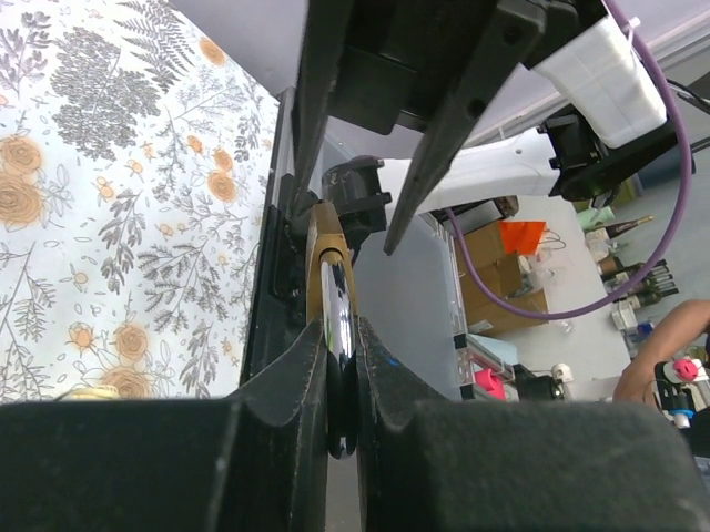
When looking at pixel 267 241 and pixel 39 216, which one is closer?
pixel 39 216

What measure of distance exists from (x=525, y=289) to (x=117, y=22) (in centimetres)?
203.2

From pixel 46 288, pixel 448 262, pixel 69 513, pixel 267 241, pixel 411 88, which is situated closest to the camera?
pixel 69 513

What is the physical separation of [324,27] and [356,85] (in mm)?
49

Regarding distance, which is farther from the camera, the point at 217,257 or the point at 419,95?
the point at 217,257

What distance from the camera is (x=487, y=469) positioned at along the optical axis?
3.1cm

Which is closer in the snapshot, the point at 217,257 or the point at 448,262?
the point at 217,257

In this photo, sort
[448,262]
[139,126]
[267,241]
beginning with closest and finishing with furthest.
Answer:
1. [139,126]
2. [267,241]
3. [448,262]

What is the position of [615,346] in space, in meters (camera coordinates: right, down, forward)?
(1.309, 0.372, 2.098)

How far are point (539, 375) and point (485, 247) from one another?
1.405 metres

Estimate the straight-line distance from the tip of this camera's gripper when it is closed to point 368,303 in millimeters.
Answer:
534

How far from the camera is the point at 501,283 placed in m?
2.184

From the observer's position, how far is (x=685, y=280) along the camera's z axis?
217.9 cm

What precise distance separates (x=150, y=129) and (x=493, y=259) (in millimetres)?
2092

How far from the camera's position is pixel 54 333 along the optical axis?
31.6 cm

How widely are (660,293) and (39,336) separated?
262.2 cm

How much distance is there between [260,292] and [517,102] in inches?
22.30

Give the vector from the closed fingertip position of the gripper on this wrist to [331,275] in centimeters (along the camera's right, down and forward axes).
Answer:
(-0.3, -1.6, -1.5)

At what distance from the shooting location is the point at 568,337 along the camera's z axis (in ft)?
7.276

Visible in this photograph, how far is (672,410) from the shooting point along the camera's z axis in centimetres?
81.8

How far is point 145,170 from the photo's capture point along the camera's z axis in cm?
43.2

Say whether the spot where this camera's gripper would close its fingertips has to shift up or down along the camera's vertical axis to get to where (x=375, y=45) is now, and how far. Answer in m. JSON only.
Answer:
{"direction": "up", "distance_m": 0.128}

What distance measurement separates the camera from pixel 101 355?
0.337 meters

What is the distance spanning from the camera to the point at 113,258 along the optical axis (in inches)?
14.66

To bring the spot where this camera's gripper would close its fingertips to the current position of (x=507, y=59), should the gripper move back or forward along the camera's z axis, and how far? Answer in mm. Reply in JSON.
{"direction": "forward", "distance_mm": 36}

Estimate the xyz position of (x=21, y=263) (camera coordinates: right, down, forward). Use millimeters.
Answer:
(-238, -5, 315)

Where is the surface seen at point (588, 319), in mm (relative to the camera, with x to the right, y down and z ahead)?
(1233, 253, 2197)
